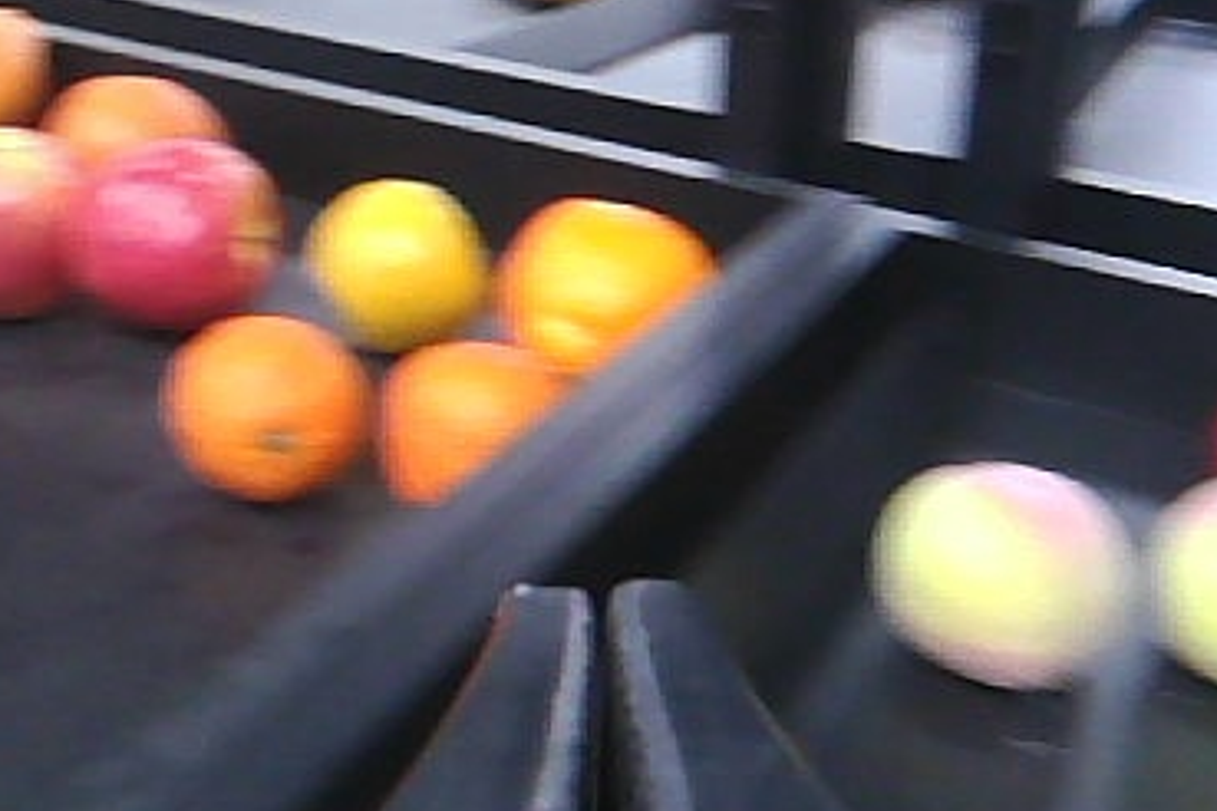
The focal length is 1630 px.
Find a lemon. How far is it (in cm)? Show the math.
Location: (394, 252)
Edge pixels: (328, 297), (472, 225)
Apparent span = √((472 - 328)² + (297 - 225)²) = 161 px
Actual span ≈ 7.6 cm
Distance = focal length × actual span / apparent span = 1630 × 7.6 / 161 = 76.9 cm
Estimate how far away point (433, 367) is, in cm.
63.5
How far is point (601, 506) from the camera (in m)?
0.544
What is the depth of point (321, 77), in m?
1.078
